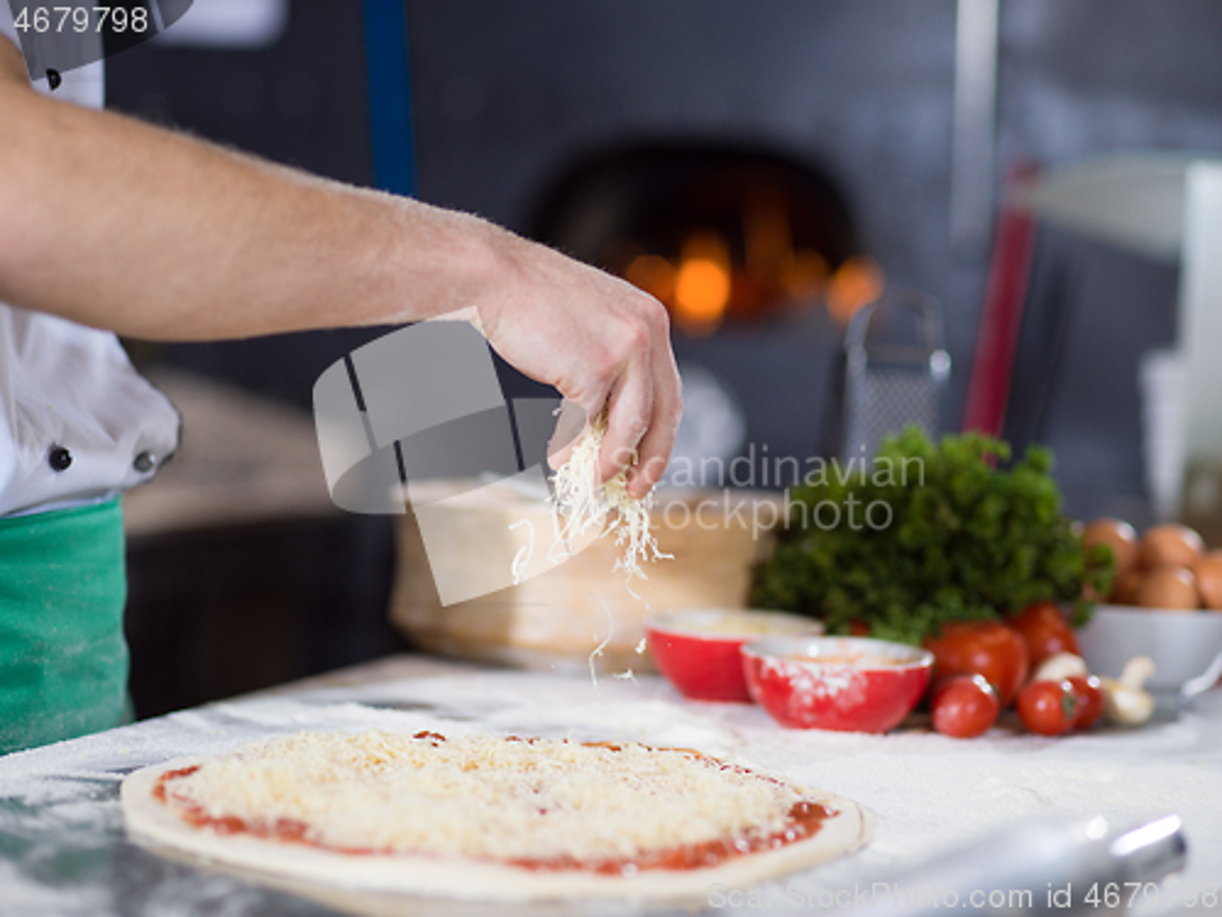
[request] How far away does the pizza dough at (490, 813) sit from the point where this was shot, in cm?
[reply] 85.5 cm from the camera.
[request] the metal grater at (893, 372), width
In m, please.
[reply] That'd be about 0.089 m.
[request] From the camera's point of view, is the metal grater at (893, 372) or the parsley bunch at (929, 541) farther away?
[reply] It's the metal grater.
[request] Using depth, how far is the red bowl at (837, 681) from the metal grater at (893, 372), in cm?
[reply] 52.5 cm or so.
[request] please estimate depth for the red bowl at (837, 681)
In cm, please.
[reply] 106.1 cm from the camera.
